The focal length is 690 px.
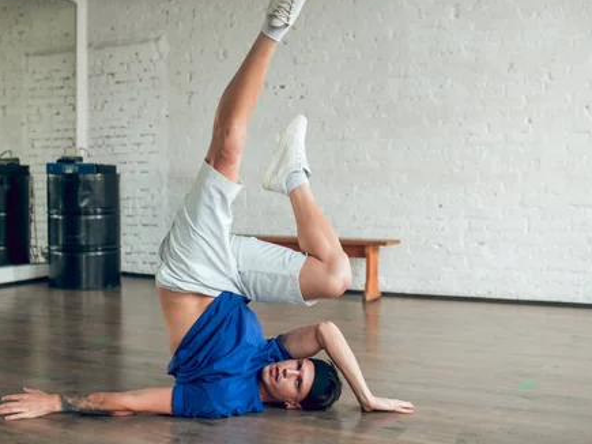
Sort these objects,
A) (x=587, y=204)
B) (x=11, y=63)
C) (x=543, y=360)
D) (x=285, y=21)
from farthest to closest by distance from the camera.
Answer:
(x=11, y=63), (x=587, y=204), (x=543, y=360), (x=285, y=21)

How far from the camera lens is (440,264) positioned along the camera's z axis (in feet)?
18.7

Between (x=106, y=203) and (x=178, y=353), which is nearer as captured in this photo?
(x=178, y=353)

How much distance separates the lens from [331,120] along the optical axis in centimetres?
597

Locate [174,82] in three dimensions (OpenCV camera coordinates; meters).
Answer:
(-1.19, -1.37, 6.67)

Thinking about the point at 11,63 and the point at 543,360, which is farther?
the point at 11,63

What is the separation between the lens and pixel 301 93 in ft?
20.0

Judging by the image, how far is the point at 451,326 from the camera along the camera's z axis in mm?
4515

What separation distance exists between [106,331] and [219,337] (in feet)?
6.19

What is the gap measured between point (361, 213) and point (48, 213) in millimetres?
2754

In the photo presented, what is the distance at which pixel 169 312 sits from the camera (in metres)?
2.58

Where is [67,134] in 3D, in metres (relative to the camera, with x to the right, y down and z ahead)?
(-2.36, -0.91, 6.95)

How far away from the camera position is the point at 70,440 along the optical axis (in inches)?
89.4

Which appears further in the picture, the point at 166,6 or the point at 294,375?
the point at 166,6

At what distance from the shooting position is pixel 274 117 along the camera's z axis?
6.21 m

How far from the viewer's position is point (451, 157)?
5.61 metres

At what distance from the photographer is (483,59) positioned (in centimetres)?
549

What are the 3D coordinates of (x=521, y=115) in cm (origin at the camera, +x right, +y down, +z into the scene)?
(174, -82, 540)

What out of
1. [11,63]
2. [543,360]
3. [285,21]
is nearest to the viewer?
[285,21]

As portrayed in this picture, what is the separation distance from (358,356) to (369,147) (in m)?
2.64

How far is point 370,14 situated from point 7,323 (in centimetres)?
377

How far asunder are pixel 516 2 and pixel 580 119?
1.03m

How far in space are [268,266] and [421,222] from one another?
3337mm
